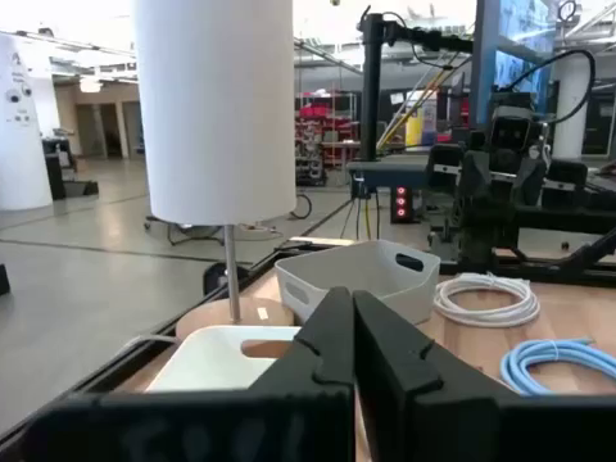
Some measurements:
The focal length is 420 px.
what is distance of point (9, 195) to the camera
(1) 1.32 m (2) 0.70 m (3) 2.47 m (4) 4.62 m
(4) 4.62 m
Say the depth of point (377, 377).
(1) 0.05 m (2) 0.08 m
(2) 0.08 m
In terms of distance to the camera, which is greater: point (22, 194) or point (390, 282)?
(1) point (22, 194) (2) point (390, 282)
(1) point (22, 194)
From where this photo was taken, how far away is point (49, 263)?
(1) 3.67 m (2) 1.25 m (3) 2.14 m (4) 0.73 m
(1) 3.67 m
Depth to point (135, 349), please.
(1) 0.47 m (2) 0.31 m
(1) 0.47 m
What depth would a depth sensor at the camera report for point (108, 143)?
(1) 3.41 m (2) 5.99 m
(2) 5.99 m
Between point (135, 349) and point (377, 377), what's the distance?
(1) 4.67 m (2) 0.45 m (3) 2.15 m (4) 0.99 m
(2) 0.45 m
